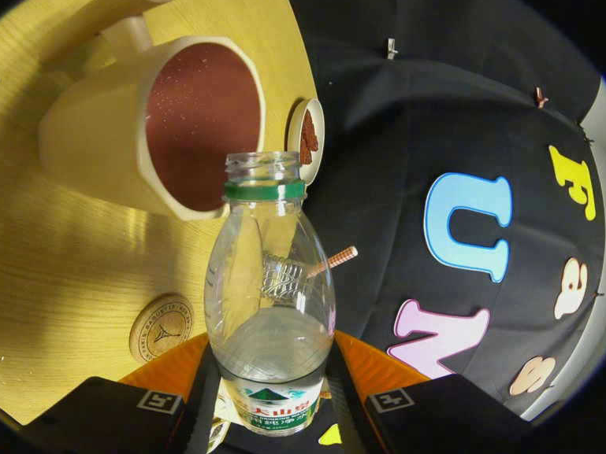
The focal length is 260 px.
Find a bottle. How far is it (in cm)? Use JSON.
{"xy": [270, 293], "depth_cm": 8.9}
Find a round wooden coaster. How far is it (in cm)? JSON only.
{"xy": [161, 327], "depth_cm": 21.5}
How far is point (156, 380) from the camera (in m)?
0.08
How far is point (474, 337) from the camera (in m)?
0.47
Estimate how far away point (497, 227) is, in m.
0.53
